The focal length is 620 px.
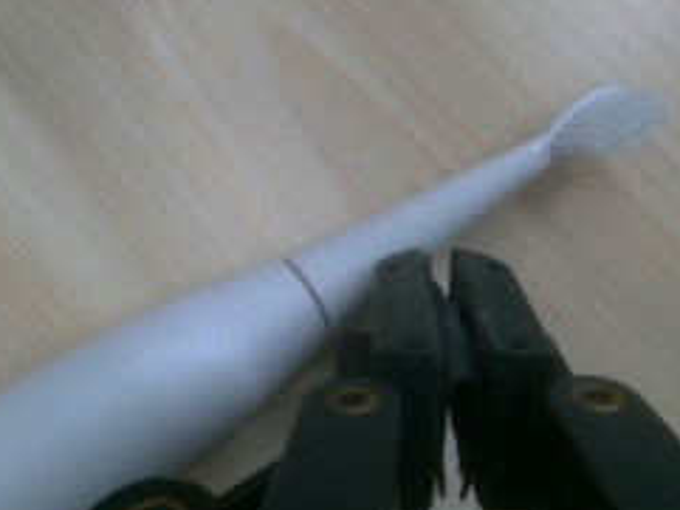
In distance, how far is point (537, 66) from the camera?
0.145m

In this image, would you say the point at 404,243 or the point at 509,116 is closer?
the point at 404,243

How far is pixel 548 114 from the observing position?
14.2 centimetres

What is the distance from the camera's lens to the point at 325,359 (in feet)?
0.330

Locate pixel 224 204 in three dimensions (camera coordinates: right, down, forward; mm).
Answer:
(-23, -10, 124)

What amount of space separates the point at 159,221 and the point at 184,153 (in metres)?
0.015

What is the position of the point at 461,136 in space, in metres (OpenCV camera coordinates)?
(0.027, -0.027, 0.136)

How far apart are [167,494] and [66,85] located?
0.094 m

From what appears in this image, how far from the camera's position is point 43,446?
8.1 cm

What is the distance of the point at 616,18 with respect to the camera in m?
0.154

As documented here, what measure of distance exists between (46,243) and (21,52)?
4.1 centimetres

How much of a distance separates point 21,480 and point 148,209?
5.6cm

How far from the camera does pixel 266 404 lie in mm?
95

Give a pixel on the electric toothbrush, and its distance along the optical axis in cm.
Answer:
[204,345], 9.1 cm

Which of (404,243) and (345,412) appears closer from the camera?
(345,412)

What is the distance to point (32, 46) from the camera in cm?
12.7

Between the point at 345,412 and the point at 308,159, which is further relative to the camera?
the point at 308,159

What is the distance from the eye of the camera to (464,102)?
0.139m
